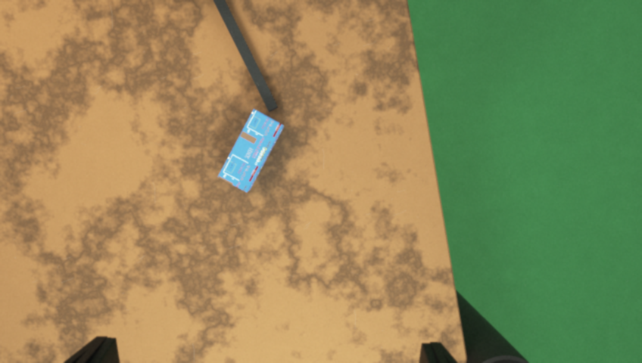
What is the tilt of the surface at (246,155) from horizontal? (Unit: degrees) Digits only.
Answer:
0
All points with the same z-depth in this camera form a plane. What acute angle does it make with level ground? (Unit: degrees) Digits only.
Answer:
6
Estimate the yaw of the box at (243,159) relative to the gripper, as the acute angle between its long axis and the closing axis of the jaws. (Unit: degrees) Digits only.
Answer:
63
